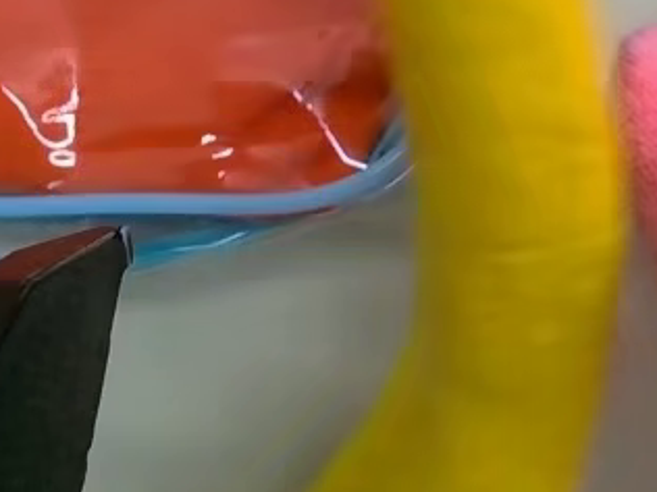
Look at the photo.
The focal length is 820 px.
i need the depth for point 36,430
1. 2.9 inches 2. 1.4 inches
1. 2.9 inches

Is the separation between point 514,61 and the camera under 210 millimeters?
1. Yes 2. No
1. Yes

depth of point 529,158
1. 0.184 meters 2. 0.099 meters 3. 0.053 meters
2. 0.099 meters

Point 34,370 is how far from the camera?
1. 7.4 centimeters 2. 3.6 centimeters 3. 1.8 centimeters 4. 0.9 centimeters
1. 7.4 centimeters

